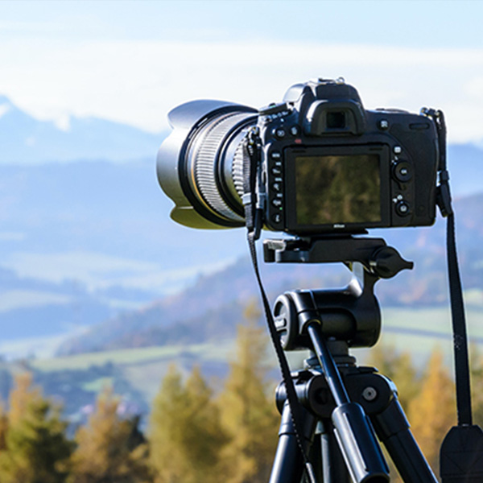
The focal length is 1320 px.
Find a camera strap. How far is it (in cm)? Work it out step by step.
Position in the image: (453, 280)
Opposite edges: (436, 111), (468, 423)
Span in pixels = √((468 - 436)² + (423 - 111)²) = 314 px
True span ≈ 22.3 cm
Distance from the camera = focal length · true span / span in pixels = 1320 · 22.3 / 314 = 93.7 cm
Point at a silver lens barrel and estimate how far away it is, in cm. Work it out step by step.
Position in the image: (205, 163)
Opposite edges: (200, 226), (210, 101)
Span in pixels = √((210 - 200)² + (226 - 101)²) = 125 px
True span ≈ 10.7 cm
Distance from the camera = focal length · true span / span in pixels = 1320 · 10.7 / 125 = 113.0 cm
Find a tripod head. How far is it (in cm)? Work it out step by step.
Position in the image: (334, 305)
Opposite edges: (276, 326), (395, 250)
Span in pixels = √((395 - 276)² + (326 - 250)²) = 141 px
True span ≈ 10.3 cm
Distance from the camera = focal length · true span / span in pixels = 1320 · 10.3 / 141 = 96.4 cm
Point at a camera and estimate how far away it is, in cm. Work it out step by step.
Position in the image: (302, 163)
Opposite edges: (157, 161), (437, 166)
Span in pixels = √((437 - 157)² + (166 - 161)²) = 280 px
True span ≈ 20.1 cm
Distance from the camera = focal length · true span / span in pixels = 1320 · 20.1 / 280 = 94.8 cm
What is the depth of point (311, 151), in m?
0.926
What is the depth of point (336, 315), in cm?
95.8
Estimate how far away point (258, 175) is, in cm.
93.8
